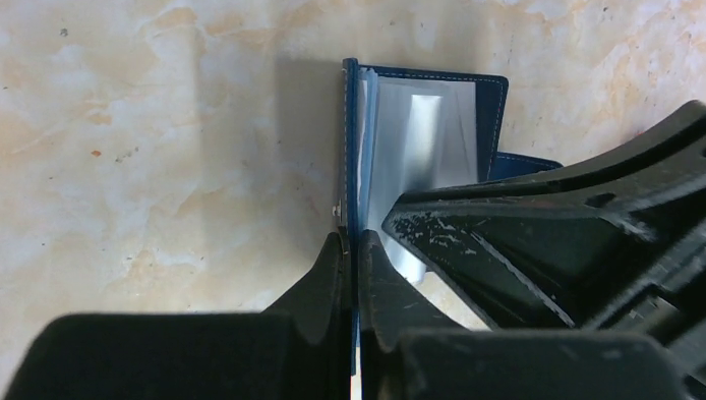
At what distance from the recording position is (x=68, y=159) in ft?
0.501

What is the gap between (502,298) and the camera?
0.169 meters

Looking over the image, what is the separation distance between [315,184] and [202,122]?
0.188 ft

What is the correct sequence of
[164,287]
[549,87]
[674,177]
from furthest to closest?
1. [549,87]
2. [164,287]
3. [674,177]

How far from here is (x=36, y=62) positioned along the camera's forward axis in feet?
0.461

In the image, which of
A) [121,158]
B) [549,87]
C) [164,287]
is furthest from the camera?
[549,87]

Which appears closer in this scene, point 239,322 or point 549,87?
point 239,322

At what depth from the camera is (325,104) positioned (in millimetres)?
194

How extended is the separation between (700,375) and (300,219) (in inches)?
6.20

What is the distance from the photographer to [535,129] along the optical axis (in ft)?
0.866

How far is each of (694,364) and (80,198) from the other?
209 millimetres

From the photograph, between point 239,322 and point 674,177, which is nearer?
point 239,322

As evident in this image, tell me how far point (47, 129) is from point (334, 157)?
0.362 feet

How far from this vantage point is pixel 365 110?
5.31 inches

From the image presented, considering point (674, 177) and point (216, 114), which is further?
point (216, 114)

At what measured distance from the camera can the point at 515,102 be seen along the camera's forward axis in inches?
9.81

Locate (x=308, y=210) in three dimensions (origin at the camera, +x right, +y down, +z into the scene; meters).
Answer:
(-0.021, 0.005, 0.204)

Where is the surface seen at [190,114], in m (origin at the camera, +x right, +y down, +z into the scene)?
(-0.062, -0.033, 0.168)

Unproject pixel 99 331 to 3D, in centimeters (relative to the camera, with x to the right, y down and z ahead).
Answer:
(-1.9, 1.0, 3.3)

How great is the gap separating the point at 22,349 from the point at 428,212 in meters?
0.160

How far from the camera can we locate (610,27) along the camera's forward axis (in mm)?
273

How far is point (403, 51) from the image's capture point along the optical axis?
0.673 feet
